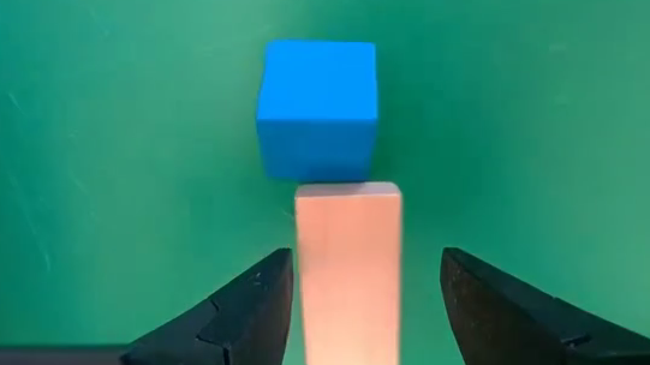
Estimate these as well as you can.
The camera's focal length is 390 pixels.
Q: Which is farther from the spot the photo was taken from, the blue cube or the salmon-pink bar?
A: It's the salmon-pink bar.
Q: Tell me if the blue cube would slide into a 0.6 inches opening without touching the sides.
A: no
